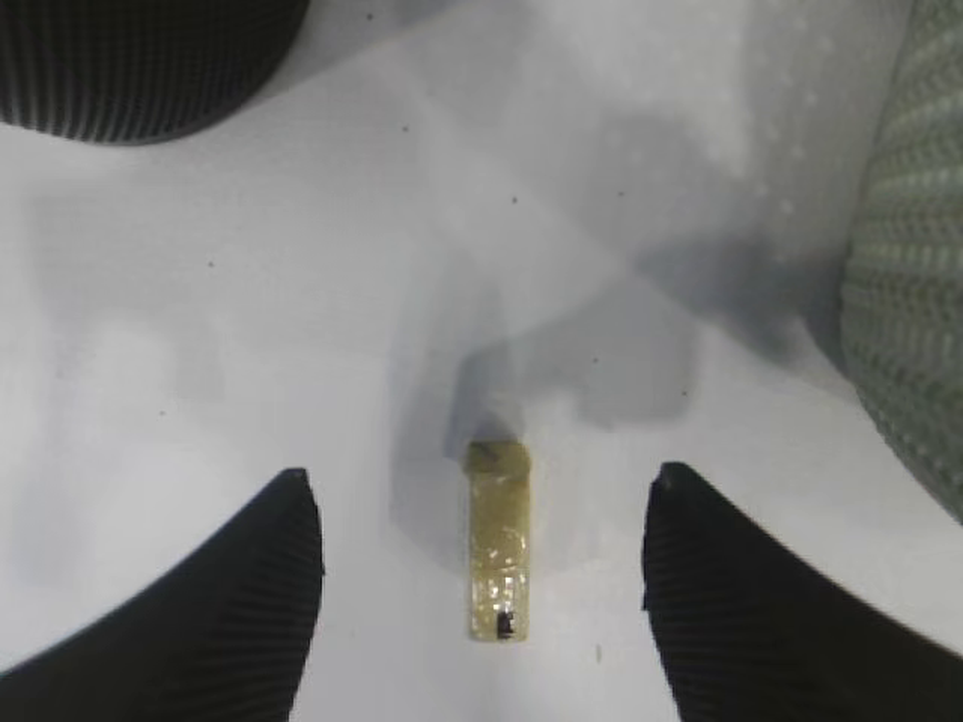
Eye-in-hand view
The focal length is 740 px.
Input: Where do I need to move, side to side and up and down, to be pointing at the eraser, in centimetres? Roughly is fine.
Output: Adjust 0 centimeters to the right and 2 centimeters down.
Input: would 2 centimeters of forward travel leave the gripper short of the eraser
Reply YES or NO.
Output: NO
